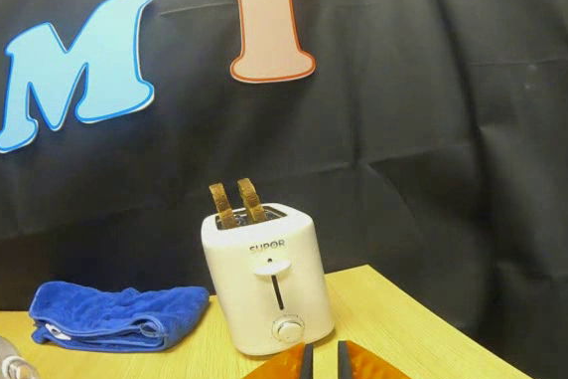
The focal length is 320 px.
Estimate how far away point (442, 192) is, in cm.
54.5
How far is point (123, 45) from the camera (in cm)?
41.2
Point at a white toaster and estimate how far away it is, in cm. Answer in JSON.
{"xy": [264, 253], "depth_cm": 31.3}
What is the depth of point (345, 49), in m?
0.569
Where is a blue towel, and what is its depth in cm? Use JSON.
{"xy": [87, 319], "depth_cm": 37.7}
